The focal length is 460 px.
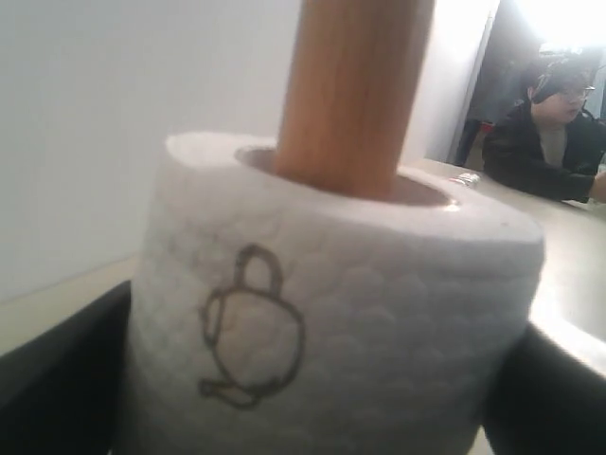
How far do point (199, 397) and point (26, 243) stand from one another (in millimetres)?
452

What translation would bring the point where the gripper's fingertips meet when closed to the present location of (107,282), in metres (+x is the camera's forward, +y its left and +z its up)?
(0.381, 0.208, -0.050)

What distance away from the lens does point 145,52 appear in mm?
505

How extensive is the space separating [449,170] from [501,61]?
33.03 inches

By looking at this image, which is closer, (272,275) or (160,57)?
(272,275)

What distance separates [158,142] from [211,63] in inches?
5.08

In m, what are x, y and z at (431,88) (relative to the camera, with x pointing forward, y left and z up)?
(1.490, -0.414, 0.375)

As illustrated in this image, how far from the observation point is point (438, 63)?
148.5 cm

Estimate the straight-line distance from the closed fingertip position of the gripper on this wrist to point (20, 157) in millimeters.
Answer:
393

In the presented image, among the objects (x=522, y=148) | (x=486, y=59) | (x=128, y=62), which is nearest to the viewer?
(x=128, y=62)

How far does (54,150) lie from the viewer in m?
0.441

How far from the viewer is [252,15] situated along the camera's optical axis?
25.49 inches

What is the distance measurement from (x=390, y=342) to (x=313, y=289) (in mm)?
13

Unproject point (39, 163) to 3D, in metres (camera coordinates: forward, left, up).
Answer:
(0.432, 0.240, 0.039)

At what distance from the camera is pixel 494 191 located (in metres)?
1.286

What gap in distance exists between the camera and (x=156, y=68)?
52.4 cm

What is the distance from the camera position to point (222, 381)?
2.70 inches

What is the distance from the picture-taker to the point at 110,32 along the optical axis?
460mm

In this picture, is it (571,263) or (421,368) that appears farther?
(571,263)

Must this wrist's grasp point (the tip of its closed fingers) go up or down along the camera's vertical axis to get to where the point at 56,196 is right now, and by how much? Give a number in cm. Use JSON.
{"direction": "up", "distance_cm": 4.1}

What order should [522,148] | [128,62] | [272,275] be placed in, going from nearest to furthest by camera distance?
[272,275], [128,62], [522,148]

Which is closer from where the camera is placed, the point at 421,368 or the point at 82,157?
the point at 421,368

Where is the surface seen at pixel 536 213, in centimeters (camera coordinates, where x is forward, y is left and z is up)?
(113.6, -56.8, -1.8)

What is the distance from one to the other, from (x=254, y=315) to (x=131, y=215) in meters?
0.524

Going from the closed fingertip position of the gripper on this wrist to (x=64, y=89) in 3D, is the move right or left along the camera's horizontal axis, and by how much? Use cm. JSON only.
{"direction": "left", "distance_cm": 22.0}

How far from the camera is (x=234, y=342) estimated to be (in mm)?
66

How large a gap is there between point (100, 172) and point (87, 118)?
0.059 m
